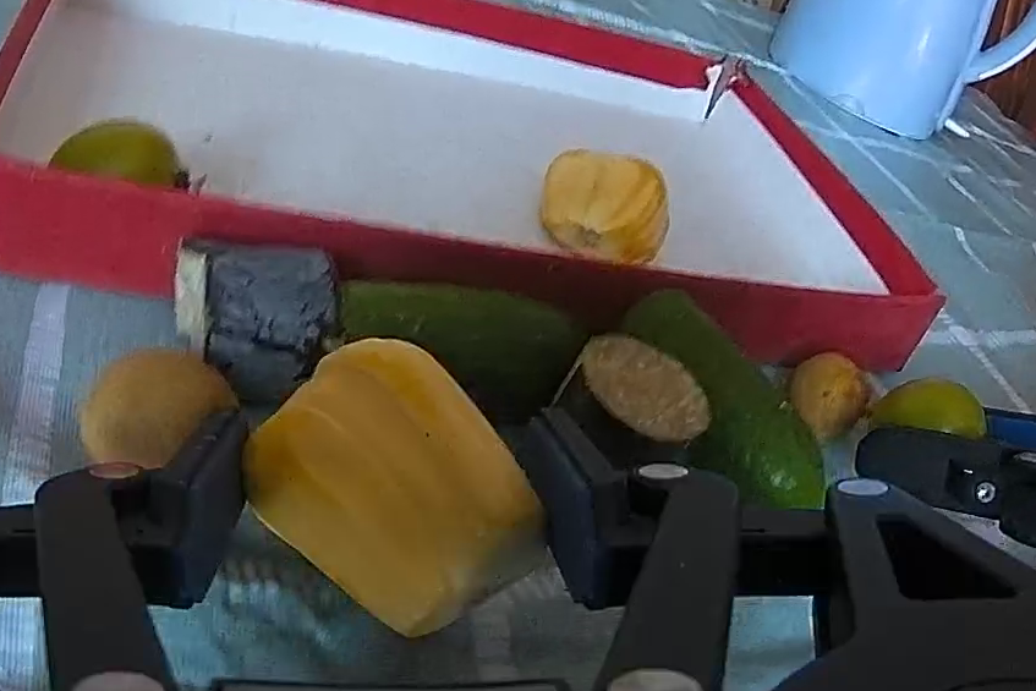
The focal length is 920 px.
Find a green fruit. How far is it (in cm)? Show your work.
Location: (118, 151)
Opposite edges: (62, 140), (178, 159)
Size in pixels = √((178 − 62)² + (159 − 140)²) = 118 px
Physical size ≈ 2.9 cm
Depth = focal length × physical size / size in pixels = 920 × 2.9 / 118 = 22.6 cm
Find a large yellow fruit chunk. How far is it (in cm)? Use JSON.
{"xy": [384, 471], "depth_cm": 12.8}
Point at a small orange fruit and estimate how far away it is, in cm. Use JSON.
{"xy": [829, 390], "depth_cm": 24.2}
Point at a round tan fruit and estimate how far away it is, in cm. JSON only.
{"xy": [152, 421], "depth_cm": 16.1}
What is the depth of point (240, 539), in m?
0.168
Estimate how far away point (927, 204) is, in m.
0.483
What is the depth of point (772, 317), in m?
0.259
